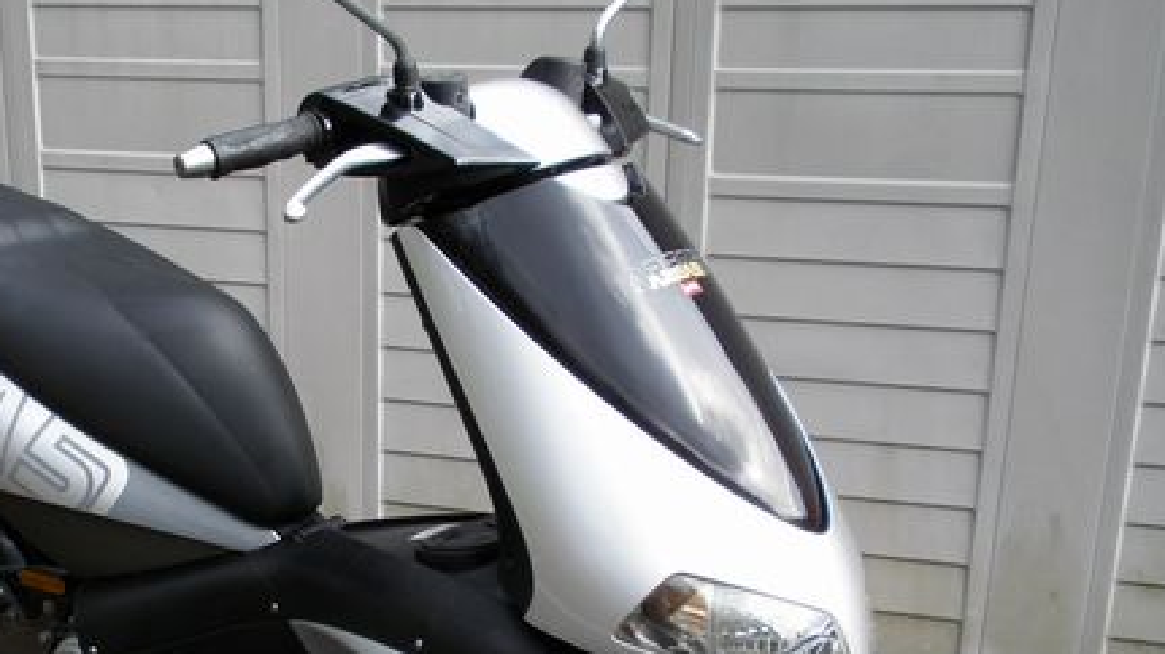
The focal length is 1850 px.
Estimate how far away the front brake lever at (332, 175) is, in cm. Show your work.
Opposite edges: (283, 218), (396, 150)
Physical size ≈ 11.8 cm
Size in pixels = √((396 - 283)² + (218 - 150)²) = 132 px
Distance = focal length · physical size / size in pixels = 1850 · 11.8 / 132 = 165.4 cm
